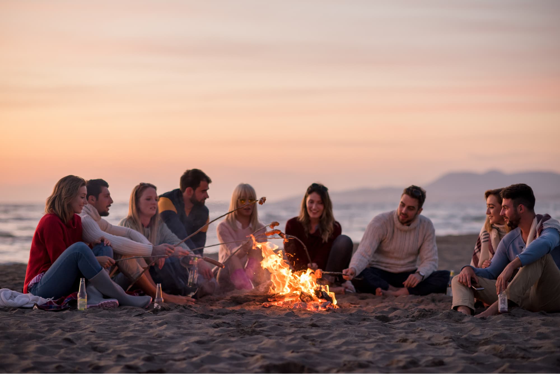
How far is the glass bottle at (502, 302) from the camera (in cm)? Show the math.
Edges: (502, 291), (503, 312)
Actual size ≈ 21.4 cm
Size in the image = √((503 - 502)² + (312 - 291)²) = 21 px
Focal length ≈ 550 px
Depth = focal length × actual size / size in the image = 550 × 21.4 / 21 = 560.5 cm
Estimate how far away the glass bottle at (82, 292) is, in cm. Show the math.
Edges: (82, 277), (81, 310)
Actual size ≈ 31.8 cm
Size in the image = √((82 - 81)² + (310 - 277)²) = 33 px
Depth = focal length × actual size / size in the image = 550 × 31.8 / 33 = 530.0 cm
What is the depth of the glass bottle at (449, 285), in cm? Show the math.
Edges: (452, 270), (449, 296)
Actual size ≈ 33.9 cm
Size in the image = √((452 - 449)² + (296 - 270)²) = 26 px
Depth = focal length × actual size / size in the image = 550 × 33.9 / 26 = 717.1 cm
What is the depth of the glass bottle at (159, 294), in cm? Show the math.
Edges: (160, 283), (157, 308)
Actual size ≈ 26.5 cm
Size in the image = √((160 - 157)² + (308 - 283)²) = 25 px
Depth = focal length × actual size / size in the image = 550 × 26.5 / 25 = 583.0 cm
